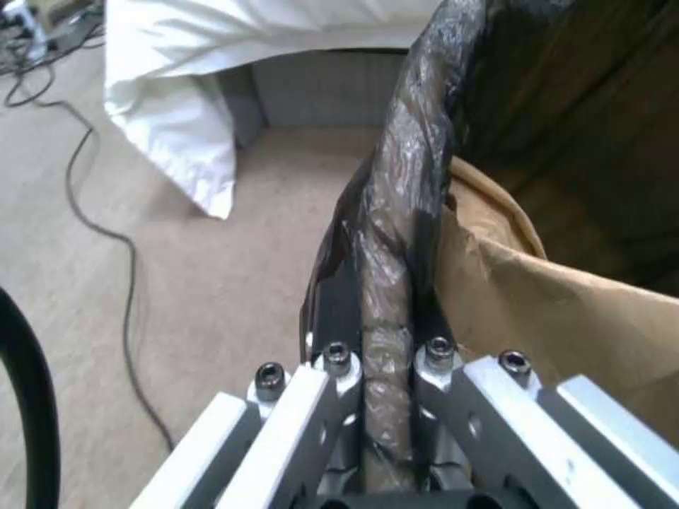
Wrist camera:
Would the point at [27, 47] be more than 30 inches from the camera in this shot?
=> yes
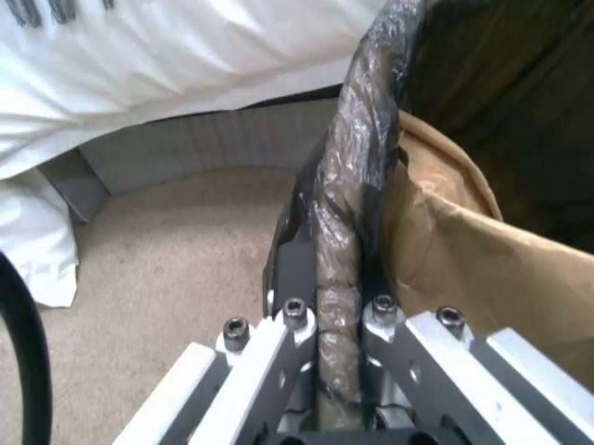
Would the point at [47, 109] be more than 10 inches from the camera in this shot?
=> yes
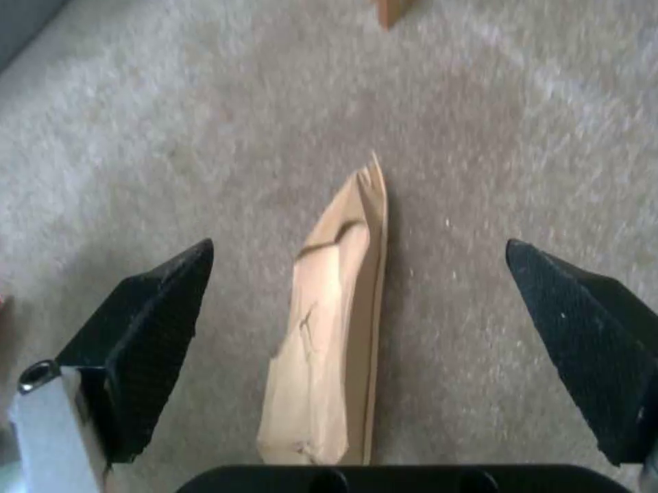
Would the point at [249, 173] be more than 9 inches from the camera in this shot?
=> yes
